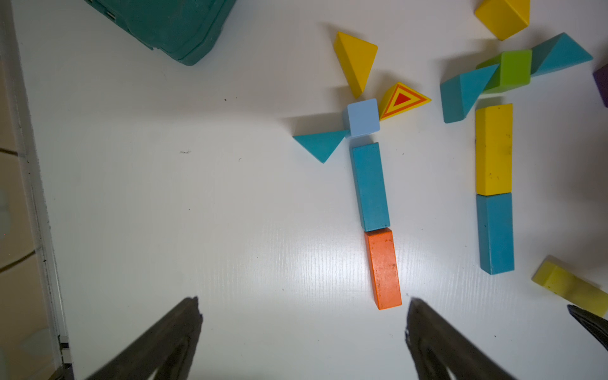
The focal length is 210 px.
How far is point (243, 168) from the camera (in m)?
0.24
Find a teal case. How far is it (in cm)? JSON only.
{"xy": [176, 27], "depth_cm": 17.6}
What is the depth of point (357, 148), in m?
0.23
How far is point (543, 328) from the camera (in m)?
0.28
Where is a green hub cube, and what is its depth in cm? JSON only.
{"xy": [511, 75], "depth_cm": 20.6}
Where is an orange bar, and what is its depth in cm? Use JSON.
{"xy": [378, 239], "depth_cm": 24.3}
